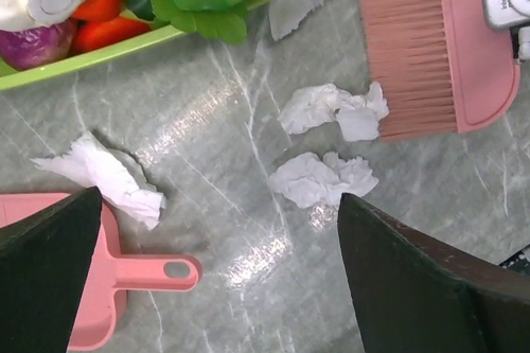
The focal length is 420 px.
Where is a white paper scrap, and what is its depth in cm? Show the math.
Pixel: (311, 180)
Edge pixels: (268, 183), (374, 176)
Apparent size = √((374 - 268)² + (183 - 176)²) = 106 px
Physical size ≈ 8.5 cm
Depth = focal length · physical size / apparent size = 420 · 8.5 / 106 = 33.7 cm
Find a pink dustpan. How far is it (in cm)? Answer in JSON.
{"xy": [115, 272], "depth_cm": 34.6}
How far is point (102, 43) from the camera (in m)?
0.327
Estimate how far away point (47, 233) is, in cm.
10.8
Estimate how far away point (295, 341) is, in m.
0.365
